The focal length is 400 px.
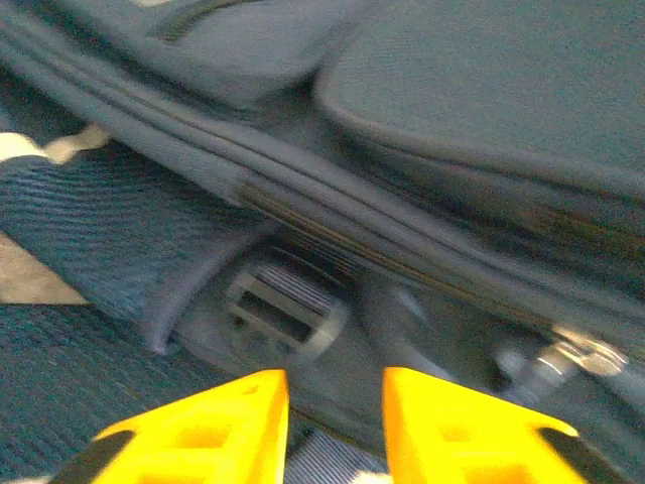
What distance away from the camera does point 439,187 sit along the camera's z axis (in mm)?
94

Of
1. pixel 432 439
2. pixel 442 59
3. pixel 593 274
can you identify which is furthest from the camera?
pixel 442 59

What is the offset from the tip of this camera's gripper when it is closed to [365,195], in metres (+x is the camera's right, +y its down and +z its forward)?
(0.008, -0.047, 0.006)

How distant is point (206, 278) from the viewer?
0.11m

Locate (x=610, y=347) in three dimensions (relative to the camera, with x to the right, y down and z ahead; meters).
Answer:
(0.065, 0.024, 0.090)

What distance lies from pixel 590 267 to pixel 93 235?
0.13 meters

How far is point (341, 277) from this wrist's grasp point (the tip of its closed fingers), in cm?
3.6

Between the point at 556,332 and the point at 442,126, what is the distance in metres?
0.06

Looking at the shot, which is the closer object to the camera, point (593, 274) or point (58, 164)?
point (593, 274)

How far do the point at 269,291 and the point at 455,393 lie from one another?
0.06m

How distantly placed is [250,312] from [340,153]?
50 mm

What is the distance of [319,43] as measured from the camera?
0.12 meters

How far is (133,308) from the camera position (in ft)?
0.36

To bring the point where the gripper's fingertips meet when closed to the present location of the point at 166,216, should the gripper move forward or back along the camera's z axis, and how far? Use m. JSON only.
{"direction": "forward", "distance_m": 0.029}

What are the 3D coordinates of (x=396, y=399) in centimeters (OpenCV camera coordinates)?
(1.3, 3.0, 7.5)

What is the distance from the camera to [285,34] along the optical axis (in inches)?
4.95

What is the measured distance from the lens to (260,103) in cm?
11.7

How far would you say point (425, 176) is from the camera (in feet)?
0.31

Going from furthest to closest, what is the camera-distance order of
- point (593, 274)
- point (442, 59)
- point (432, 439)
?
point (442, 59) > point (593, 274) > point (432, 439)

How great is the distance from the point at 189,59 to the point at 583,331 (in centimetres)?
12.7

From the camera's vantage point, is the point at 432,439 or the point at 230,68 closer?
the point at 432,439

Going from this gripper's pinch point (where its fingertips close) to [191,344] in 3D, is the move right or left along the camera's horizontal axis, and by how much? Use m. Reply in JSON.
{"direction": "left", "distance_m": 0.041}

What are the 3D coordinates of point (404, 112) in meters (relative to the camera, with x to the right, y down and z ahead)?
(0.019, -0.033, 0.100)

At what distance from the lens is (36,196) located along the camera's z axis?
112 mm

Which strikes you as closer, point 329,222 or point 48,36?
point 329,222

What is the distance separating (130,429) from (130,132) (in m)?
0.09

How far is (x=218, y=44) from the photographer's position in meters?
0.12
